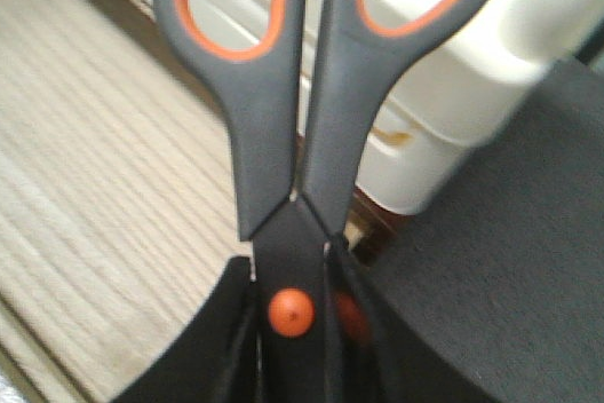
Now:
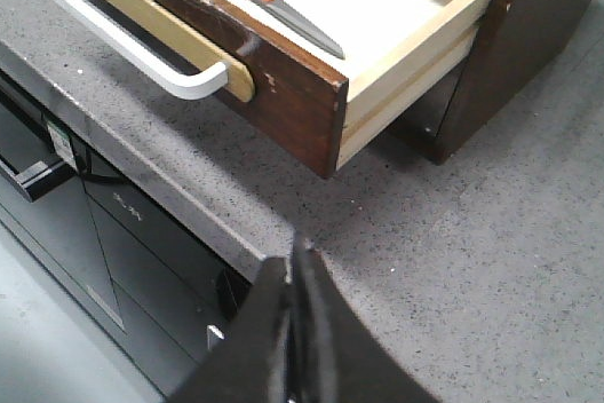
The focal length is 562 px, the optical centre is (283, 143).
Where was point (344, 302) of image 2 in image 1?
on the gripper
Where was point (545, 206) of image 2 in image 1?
hidden
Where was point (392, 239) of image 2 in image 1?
out of view
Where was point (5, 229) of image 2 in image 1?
out of view
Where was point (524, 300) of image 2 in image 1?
out of view
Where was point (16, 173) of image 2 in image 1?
out of view
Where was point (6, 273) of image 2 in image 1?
out of view
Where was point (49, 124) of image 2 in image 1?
out of view
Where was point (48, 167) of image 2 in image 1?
out of view
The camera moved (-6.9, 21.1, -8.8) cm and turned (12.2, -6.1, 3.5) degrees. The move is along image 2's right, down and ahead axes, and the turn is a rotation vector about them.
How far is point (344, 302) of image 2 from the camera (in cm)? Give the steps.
Match in image 1: it moves with the camera, so can't triangulate
Estimated depth ≈ 9.2 cm
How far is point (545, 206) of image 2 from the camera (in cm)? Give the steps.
Match in image 1: hidden, so can't triangulate
Estimated depth ≈ 46.4 cm
